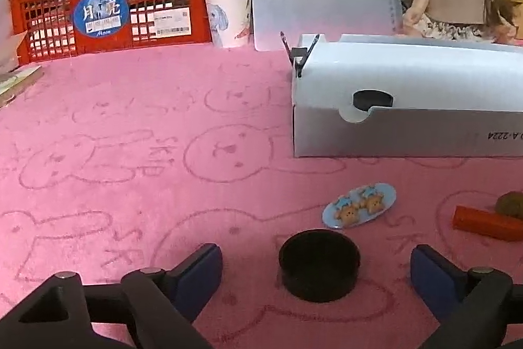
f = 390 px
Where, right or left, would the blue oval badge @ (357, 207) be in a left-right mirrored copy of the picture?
Left.
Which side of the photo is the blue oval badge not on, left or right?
Left.
